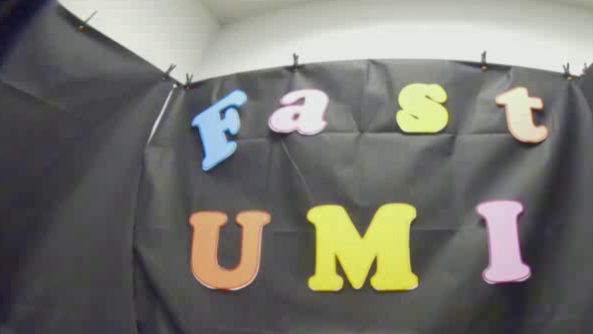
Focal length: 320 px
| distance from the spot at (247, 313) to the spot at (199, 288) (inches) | 9 |
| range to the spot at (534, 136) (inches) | 37 |
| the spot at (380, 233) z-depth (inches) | 39 |
